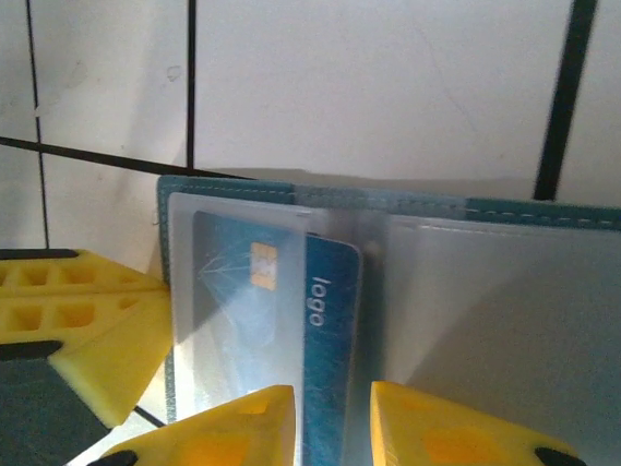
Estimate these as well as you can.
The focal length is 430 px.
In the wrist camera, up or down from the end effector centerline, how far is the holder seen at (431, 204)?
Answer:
Up: 0.040 m.
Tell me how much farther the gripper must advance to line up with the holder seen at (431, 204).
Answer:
0.017 m.
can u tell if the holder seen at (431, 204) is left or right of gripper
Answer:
Right.
